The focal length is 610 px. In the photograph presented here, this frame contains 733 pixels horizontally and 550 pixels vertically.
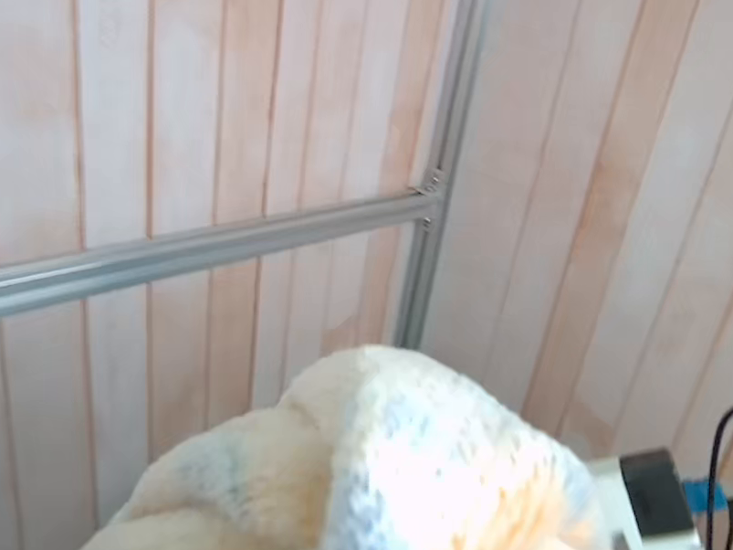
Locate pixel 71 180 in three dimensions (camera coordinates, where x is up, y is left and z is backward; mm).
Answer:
(81, 267, -556)

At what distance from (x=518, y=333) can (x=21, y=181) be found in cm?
63.2

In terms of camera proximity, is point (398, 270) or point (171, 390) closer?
point (171, 390)

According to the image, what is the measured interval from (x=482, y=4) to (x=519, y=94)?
12.2 centimetres

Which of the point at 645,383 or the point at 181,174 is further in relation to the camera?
the point at 645,383

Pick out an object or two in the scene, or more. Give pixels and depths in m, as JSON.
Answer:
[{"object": "towel", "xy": [418, 524], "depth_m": 0.077}]

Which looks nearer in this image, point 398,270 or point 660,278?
point 660,278

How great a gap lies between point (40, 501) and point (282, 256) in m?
0.352

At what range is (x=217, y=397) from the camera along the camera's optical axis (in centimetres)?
78.1

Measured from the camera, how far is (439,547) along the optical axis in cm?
7.7

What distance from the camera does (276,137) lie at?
2.269 ft

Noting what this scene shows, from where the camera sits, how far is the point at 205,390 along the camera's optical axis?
761 mm

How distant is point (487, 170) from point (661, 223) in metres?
0.241

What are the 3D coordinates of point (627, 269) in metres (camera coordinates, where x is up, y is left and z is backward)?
(0.007, -0.319, -0.745)

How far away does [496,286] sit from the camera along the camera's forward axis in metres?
0.881

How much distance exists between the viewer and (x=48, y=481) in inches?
25.78

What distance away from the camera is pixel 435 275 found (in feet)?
3.123

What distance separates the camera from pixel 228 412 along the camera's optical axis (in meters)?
0.803
